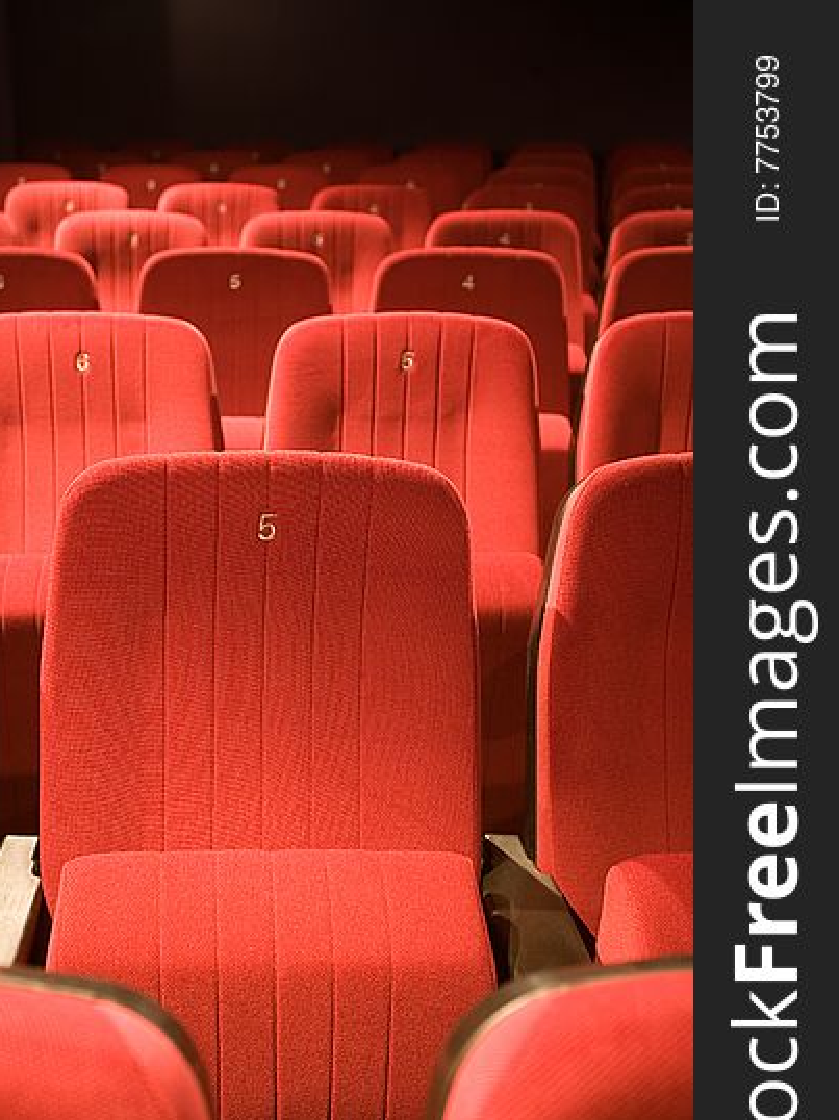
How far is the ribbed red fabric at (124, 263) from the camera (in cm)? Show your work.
Opposite edges: (54, 243), (205, 243)
Physical span ≈ 27.6 cm
Span in pixels = 205 - 54 = 151 px
Focal length ≈ 1470 px
Depth = focal length × physical span / span in pixels = 1470 × 27.6 / 151 = 268.7 cm
